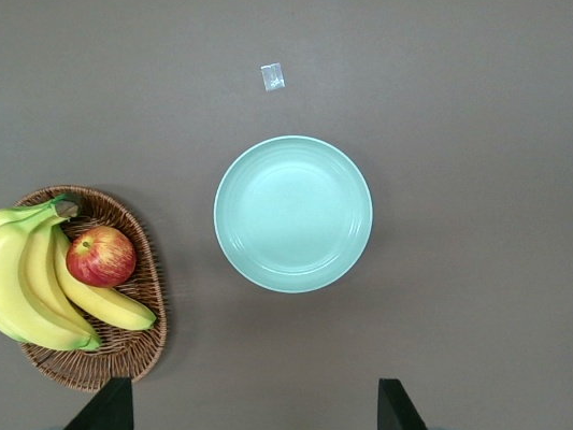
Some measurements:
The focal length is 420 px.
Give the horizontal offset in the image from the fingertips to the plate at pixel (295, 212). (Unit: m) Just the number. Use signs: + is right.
0.025
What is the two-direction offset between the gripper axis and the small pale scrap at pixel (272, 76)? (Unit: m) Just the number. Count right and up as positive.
[-0.003, 0.219]
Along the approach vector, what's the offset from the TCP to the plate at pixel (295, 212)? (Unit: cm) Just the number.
37.7
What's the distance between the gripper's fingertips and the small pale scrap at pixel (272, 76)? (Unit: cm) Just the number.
42.5
